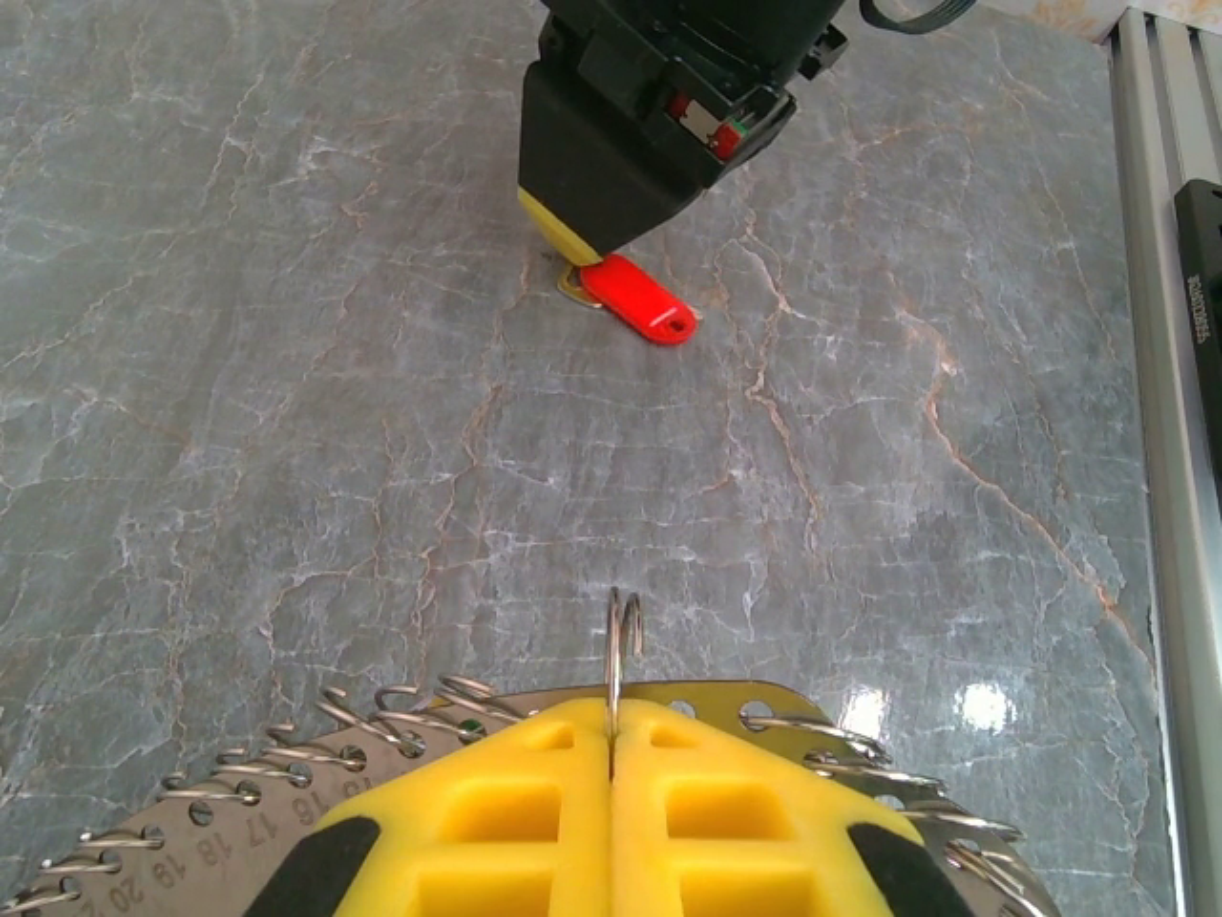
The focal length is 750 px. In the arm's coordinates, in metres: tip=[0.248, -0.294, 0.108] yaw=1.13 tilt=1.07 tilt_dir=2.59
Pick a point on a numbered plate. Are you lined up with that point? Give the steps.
Numbered plate: at (134, 870)
Where the gripper would land if lowered vertically: (536, 849)
Error right in the image ≈ -0.068 m
Error up in the image ≈ -0.011 m
Image right, in the arm's axes = (cos(yaw), sin(yaw)) = (cos(1.13), sin(1.13)) = (0.427, 0.904)
Image up, in the arm's axes = (-sin(yaw), cos(yaw)) = (-0.904, 0.427)
Move = error right × image right + error up × image up = -0.068 × (0.427, 0.904) + (-0.011) × (-0.904, 0.427) = (-0.019, -0.066) m
New position = tip + move = (0.248, -0.294) + (-0.019, -0.066) = (0.229, -0.360) m
Length of the move = √((-0.019)² + (-0.066)²) = 0.069 m
Lined up (within 0.02 m)? 0.069 ≥ 0.02, so no
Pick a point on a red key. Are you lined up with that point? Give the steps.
Red key: at (642, 306)
Where the gripper would land if lowered vertically: (536, 849)
Error right in the image ≈ 0.028 m
Error up in the image ≈ 0.170 m
Image right, in the arm's axes = (cos(yaw), sin(yaw)) = (cos(1.13), sin(1.13)) = (0.427, 0.904)
Image up, in the arm's axes = (-sin(yaw), cos(yaw)) = (-0.904, 0.427)
Move = error right × image right + error up × image up = 0.028 × (0.427, 0.904) + 0.170 × (-0.904, 0.427) = (-0.142, 0.098) m
New position = tip + move = (0.248, -0.294) + (-0.142, 0.098) = (0.106, -0.196) m
Length of the move = √((-0.142)² + 0.098²) = 0.173 m
Lined up (within 0.02 m)? 0.173 ≥ 0.02, so no
